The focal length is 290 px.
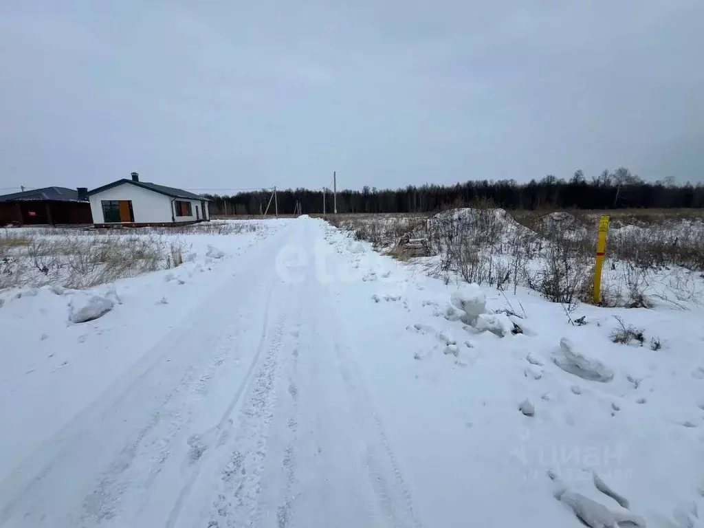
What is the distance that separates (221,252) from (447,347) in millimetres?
9178

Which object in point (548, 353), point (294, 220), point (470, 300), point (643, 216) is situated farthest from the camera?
point (294, 220)

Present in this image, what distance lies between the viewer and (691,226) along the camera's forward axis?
47.8ft

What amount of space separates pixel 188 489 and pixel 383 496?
1356 millimetres

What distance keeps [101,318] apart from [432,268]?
725cm

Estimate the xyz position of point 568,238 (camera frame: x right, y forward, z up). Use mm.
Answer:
(8090, 10906, 936)

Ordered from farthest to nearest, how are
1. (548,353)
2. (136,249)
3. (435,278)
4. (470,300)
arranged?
(136,249) → (435,278) → (470,300) → (548,353)

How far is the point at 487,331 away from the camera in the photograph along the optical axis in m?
4.14

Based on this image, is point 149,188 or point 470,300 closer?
point 470,300

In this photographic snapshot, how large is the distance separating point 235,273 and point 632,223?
78.2 ft

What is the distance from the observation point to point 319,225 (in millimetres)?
31734

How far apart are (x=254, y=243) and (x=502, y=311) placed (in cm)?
1300

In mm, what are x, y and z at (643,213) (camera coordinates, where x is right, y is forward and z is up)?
(31253, 31312, 5411)

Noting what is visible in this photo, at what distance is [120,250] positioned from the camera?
11047 millimetres

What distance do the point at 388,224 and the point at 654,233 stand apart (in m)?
12.9

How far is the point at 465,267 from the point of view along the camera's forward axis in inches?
284

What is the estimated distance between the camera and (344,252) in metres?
11.9

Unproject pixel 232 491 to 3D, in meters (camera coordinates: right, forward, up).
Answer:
(-0.83, 2.04, -1.59)

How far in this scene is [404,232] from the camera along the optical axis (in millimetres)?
14547

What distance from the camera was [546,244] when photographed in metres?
11.5

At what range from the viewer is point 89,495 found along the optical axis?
201 centimetres

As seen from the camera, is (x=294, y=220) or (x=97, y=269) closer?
(x=97, y=269)

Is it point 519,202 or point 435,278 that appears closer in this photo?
point 435,278
